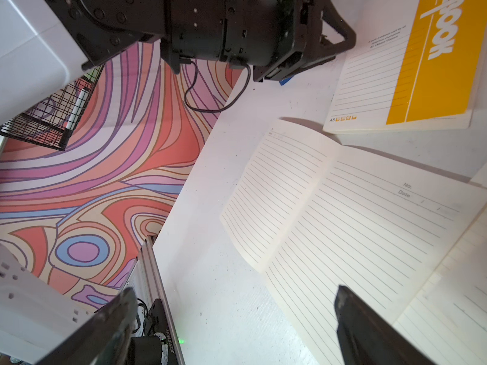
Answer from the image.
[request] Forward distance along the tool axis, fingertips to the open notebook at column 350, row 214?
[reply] ~13.5 centimeters
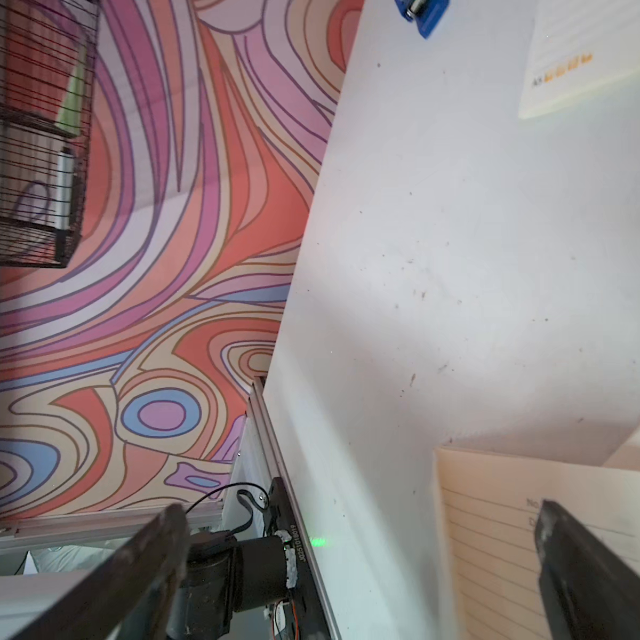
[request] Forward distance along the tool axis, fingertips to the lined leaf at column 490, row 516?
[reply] ~8.0 centimeters
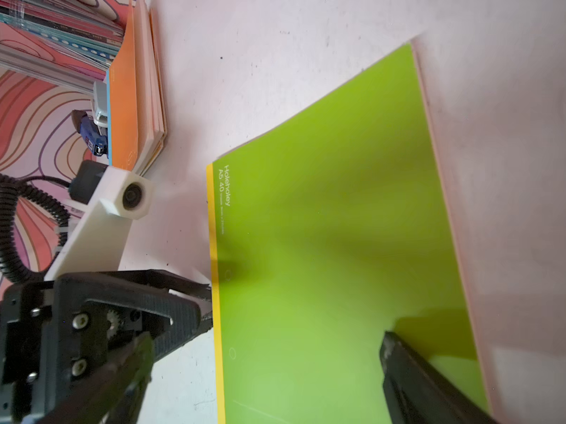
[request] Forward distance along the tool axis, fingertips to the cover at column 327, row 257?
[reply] ~3.7 centimeters
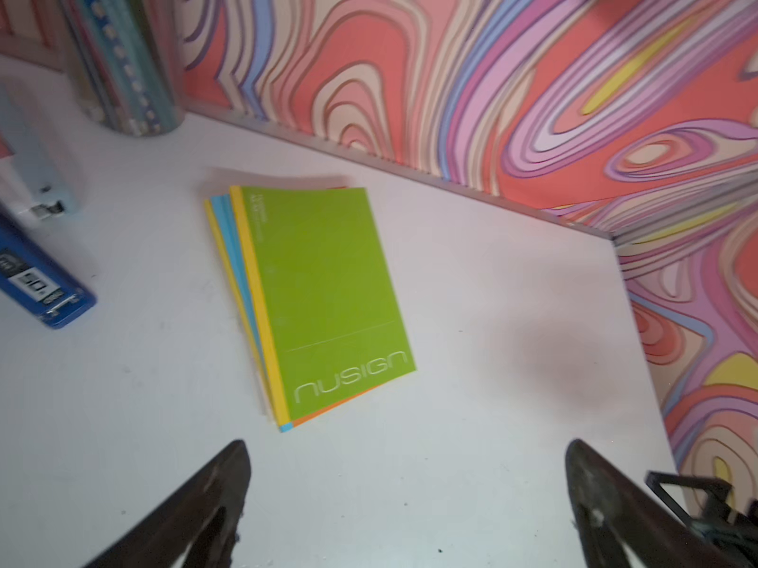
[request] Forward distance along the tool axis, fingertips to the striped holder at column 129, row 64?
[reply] ~23.8 centimeters
